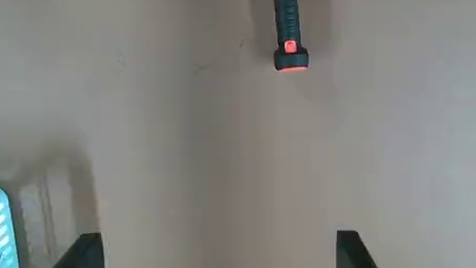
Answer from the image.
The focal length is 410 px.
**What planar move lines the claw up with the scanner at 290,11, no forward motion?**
66mm to the right and 115mm up

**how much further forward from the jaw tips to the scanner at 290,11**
402mm

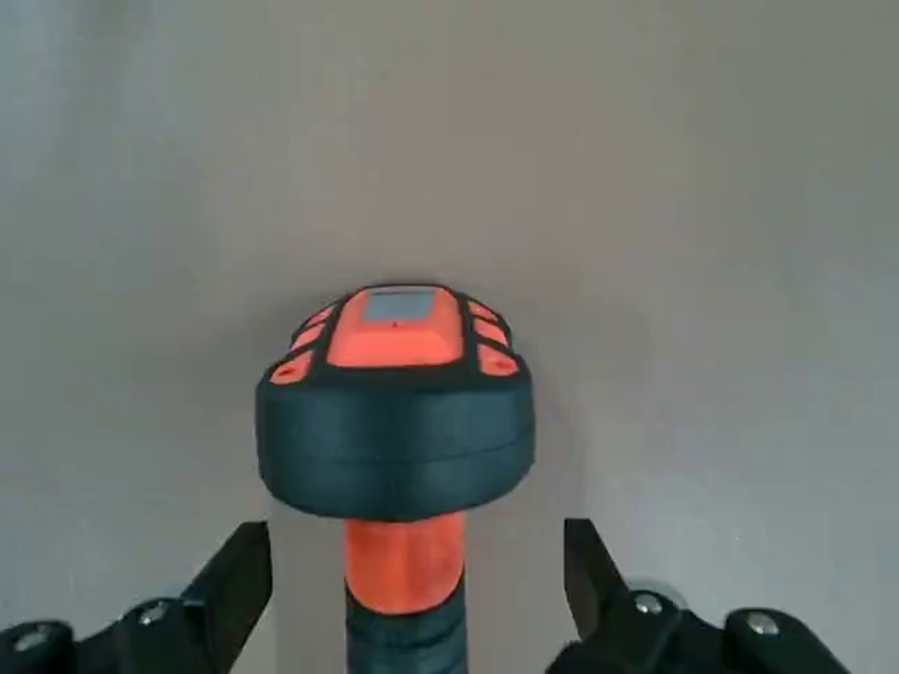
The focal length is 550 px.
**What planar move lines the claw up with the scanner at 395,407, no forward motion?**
3mm to the left and 45mm up

